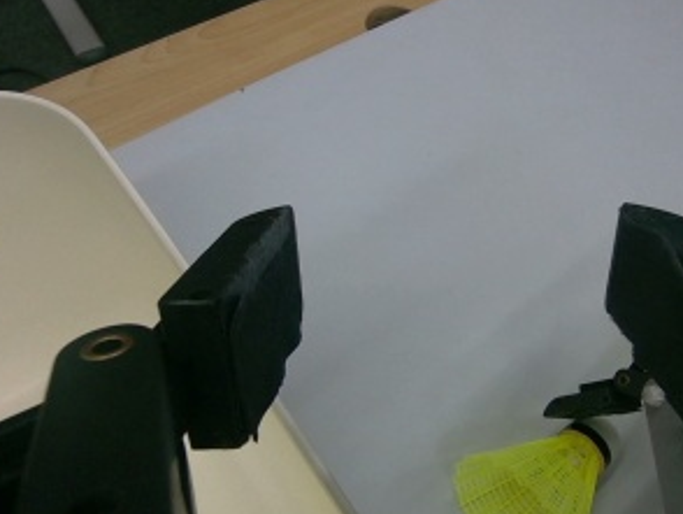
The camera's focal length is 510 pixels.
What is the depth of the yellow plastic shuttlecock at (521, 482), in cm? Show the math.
True span ≈ 6.5 cm
Opposite edges: (456, 482), (595, 482)
Span in the image = 595 - 456 = 139 px
Depth = focal length * true span / span in the image = 510 * 6.5 / 139 = 23.8 cm
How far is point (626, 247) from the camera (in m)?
0.099
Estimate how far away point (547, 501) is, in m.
0.224
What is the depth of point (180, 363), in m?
0.072
